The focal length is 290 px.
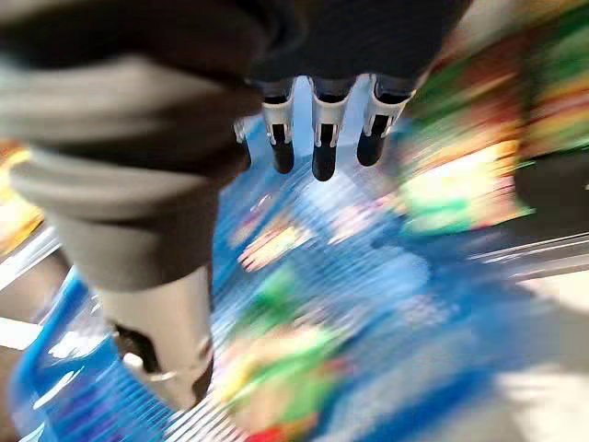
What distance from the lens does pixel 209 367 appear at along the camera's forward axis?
3.64 inches

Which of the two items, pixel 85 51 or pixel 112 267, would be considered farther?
pixel 112 267

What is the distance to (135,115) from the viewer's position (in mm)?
45

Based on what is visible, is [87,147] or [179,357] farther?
[179,357]

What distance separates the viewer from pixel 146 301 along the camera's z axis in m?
0.068

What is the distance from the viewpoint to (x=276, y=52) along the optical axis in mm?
66

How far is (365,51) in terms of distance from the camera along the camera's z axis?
7.3cm

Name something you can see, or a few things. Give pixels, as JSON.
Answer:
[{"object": "snack bag", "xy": [284, 369]}]

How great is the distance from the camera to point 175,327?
0.248 feet

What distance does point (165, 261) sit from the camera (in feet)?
0.209

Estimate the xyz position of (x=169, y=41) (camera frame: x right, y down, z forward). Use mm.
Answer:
(-16, -28, 42)

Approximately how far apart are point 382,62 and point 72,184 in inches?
3.10

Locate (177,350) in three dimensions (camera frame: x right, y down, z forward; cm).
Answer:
(-2.8, 3.2, 8.0)

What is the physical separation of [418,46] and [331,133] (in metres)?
0.087

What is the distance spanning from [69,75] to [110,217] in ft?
0.076

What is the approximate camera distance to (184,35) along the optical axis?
43 millimetres

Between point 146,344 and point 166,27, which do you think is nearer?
point 166,27

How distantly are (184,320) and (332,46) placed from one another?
0.078 m
